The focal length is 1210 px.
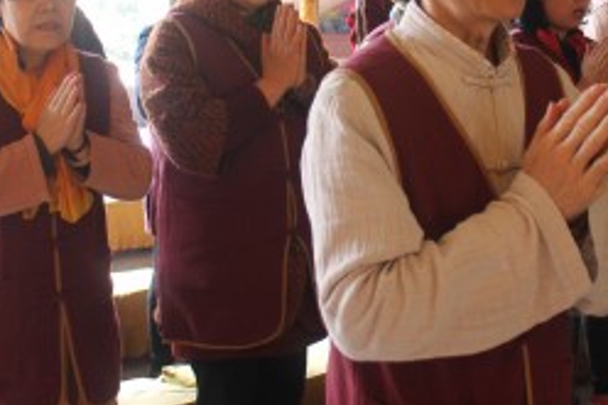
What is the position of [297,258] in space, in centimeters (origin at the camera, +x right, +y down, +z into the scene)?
(-1, 11, 239)

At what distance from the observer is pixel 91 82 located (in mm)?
2194

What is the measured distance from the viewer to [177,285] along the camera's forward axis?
2.37 meters

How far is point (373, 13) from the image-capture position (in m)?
3.49

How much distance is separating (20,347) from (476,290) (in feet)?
3.67

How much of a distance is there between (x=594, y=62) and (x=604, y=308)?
1.33 m

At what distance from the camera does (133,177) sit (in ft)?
7.15

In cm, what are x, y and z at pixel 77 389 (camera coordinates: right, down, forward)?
(-39, 32, 213)

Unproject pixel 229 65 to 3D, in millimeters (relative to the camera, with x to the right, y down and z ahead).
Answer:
(-142, -262, 2310)

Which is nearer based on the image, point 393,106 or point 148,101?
point 393,106

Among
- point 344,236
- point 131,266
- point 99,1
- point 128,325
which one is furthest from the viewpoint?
point 99,1

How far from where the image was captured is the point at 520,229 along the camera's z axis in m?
1.15

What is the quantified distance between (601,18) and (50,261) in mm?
1667

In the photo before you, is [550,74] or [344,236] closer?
[344,236]

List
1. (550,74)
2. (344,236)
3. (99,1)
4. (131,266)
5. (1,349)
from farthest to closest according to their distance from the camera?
(99,1) → (131,266) → (1,349) → (550,74) → (344,236)

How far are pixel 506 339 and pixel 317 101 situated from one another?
30 centimetres

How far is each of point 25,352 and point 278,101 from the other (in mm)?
641

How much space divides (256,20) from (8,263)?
2.29 feet

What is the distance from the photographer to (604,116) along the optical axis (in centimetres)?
116

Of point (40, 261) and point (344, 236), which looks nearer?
point (344, 236)

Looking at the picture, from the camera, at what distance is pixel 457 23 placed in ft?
4.15

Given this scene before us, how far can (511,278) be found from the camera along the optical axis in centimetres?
116

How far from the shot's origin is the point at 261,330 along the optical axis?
233 centimetres
